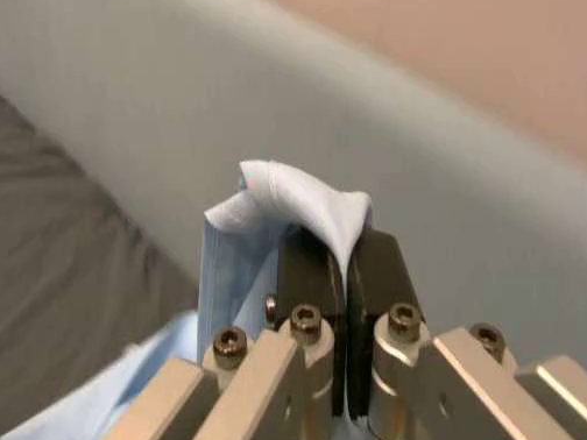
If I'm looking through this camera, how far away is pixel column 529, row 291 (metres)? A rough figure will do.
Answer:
I'd say 0.42 metres.
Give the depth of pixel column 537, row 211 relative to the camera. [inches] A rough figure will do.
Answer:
16 inches.
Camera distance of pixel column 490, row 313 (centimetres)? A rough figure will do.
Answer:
It's 44 centimetres away.
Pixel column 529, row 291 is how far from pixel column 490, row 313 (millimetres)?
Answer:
Roughly 46 millimetres in a straight line.
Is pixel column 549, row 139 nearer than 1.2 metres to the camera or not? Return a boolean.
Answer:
True
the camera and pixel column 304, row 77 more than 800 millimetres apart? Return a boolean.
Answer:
False
